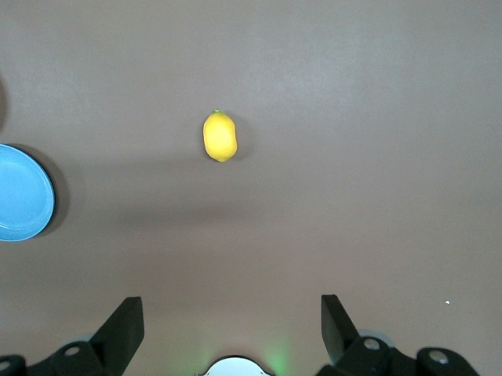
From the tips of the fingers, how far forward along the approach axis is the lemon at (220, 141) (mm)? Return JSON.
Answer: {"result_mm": 363}
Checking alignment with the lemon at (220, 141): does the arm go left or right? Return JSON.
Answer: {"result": "left"}
